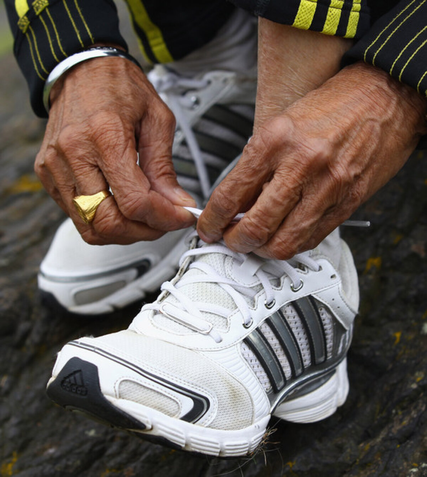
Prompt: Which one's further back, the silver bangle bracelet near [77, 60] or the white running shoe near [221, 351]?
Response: The silver bangle bracelet is further away.

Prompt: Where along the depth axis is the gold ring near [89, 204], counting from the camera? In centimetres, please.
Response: It's 56.1 centimetres away.

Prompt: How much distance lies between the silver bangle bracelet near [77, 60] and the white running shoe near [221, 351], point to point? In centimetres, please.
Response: Approximately 25.5 centimetres.

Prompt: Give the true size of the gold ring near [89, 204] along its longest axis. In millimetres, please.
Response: Estimated 28 millimetres.

